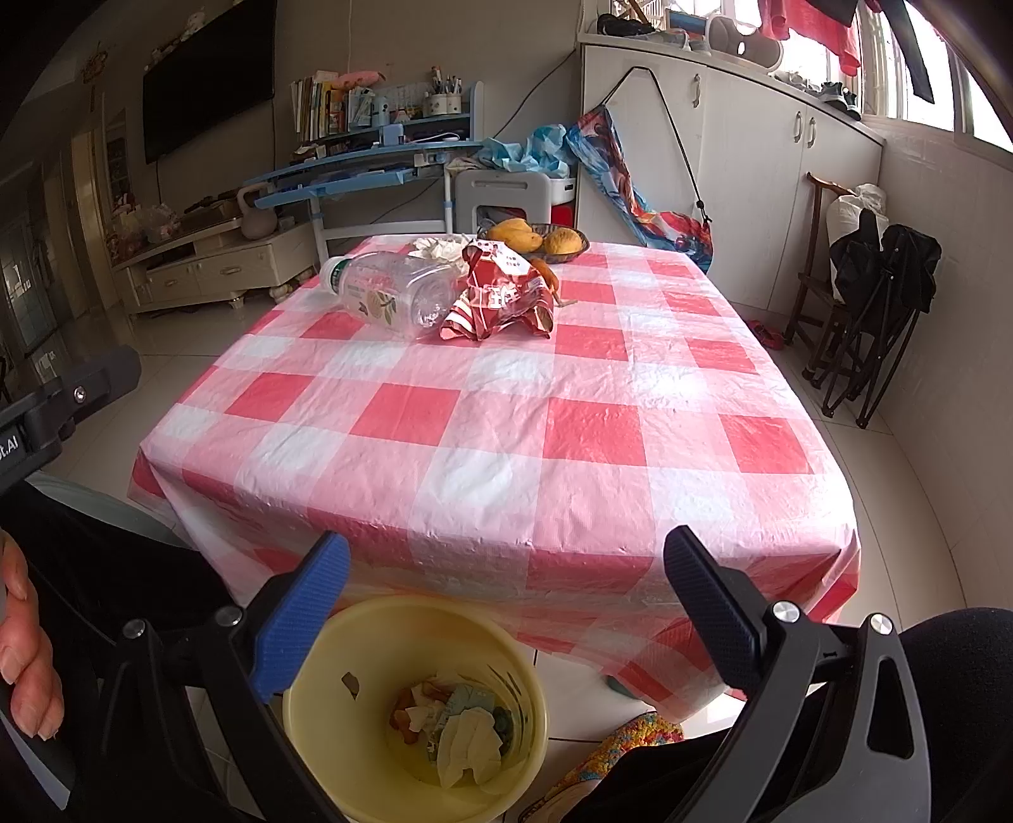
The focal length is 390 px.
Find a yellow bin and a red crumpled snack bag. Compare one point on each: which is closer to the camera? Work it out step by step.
Yellow bin: pixel (418, 703), depth ~ 40.4 cm
Red crumpled snack bag: pixel (501, 296), depth ~ 32.6 cm
Comparison: 32.6 < 40.4
Closer: red crumpled snack bag
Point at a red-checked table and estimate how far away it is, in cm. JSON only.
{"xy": [507, 418], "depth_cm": 22.8}
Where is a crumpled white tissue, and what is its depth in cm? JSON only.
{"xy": [437, 247], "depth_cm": 39.3}
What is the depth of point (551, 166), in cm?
102.1
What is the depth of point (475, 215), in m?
1.207
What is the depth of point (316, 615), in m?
0.084
